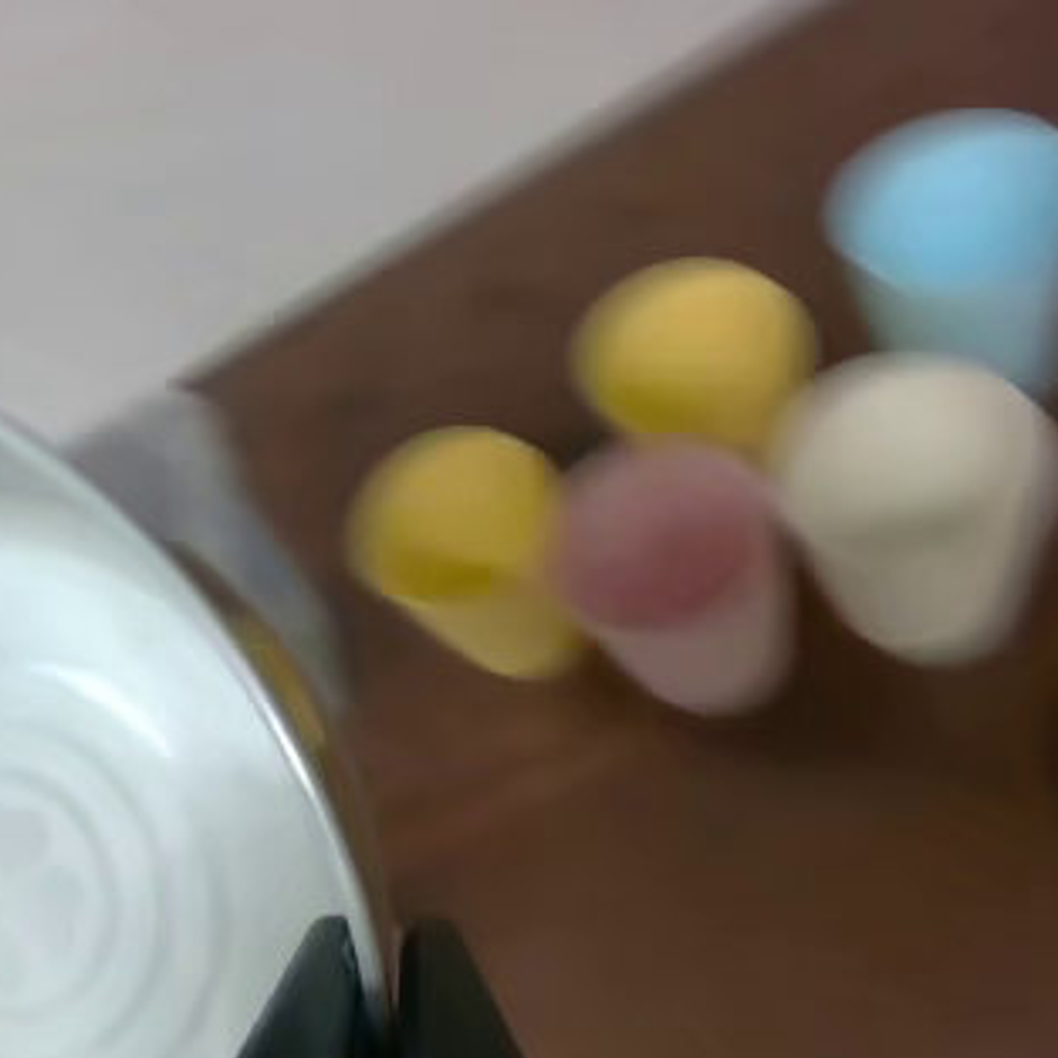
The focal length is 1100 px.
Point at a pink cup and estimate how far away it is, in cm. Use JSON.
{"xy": [670, 572], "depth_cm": 36.7}
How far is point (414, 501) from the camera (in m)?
0.428
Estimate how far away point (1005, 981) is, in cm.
32.2
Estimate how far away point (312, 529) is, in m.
0.537
